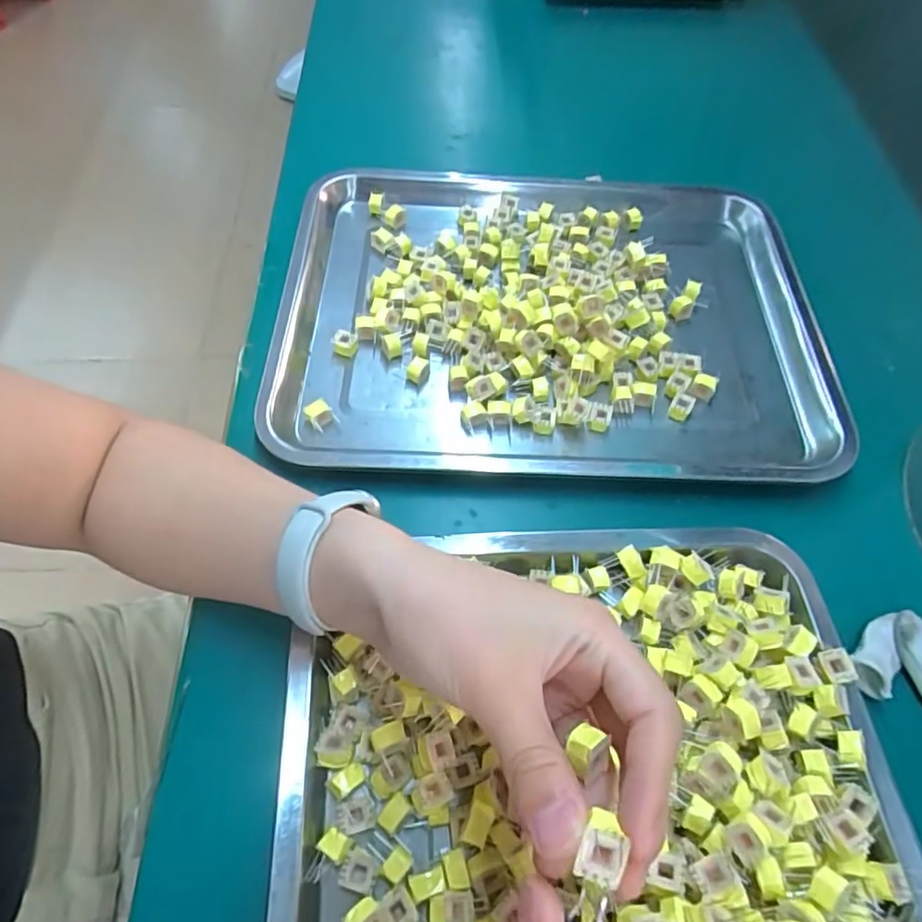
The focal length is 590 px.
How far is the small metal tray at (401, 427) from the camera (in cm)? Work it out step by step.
Opposite edges: (255, 401), (853, 420)
Physical size: about 45.8 cm
Apparent size = sqrt((853 - 255)^2 + (420 - 401)^2) = 598 px
Depth = focal length * physical size / apparent size = 590 * 45.8 / 598 = 45.2 cm
